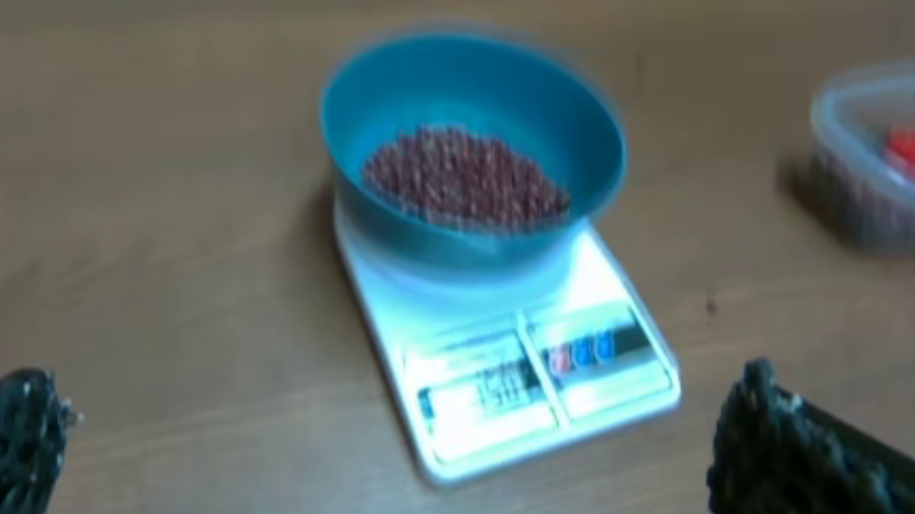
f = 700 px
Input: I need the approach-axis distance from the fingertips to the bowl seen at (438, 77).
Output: about 36 cm
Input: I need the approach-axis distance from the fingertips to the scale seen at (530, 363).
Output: about 21 cm
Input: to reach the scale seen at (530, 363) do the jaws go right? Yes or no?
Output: yes
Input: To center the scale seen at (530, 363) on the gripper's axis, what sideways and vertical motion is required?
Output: right: 7 cm, then down: 18 cm
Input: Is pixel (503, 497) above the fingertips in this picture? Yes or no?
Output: no
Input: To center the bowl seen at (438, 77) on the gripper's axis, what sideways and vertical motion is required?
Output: right: 2 cm, then down: 7 cm
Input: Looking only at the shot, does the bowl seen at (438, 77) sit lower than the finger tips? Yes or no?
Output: no
